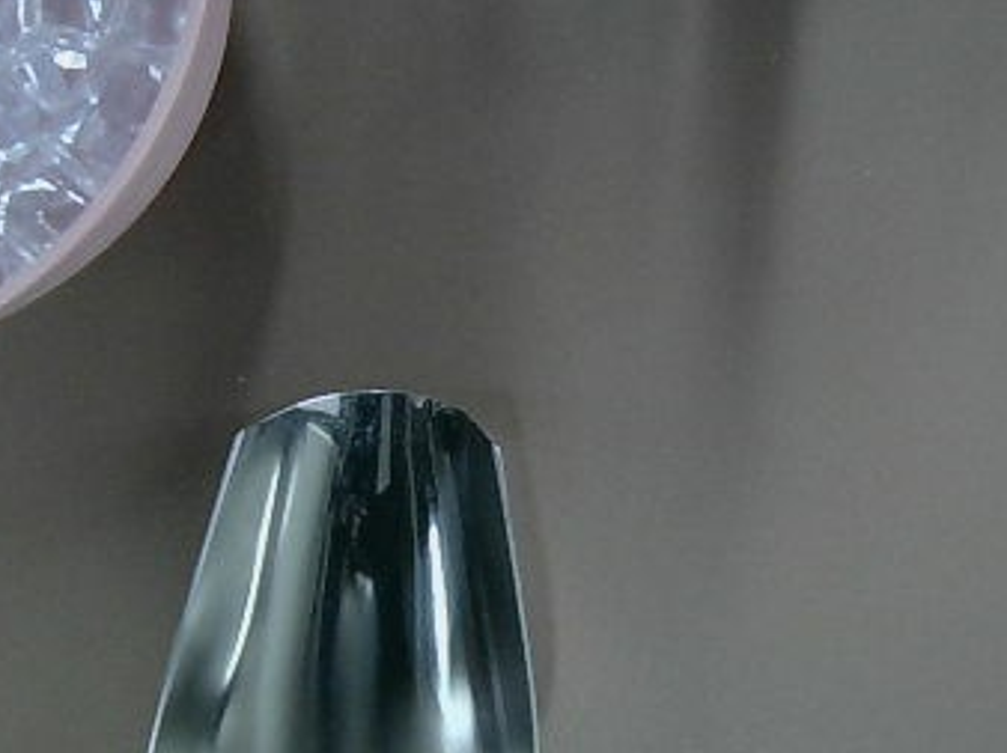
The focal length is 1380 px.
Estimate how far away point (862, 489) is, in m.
0.388
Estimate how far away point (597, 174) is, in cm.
38.6
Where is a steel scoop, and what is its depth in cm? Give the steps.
Location: (335, 706)
Edges: (150, 739), (537, 739)
Span in pixels = 537 - 150 = 387 px
Physical span ~ 9.7 cm
Distance = focal length * physical span / span in pixels = 1380 * 9.7 / 387 = 34.6 cm
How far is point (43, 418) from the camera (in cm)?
38.0
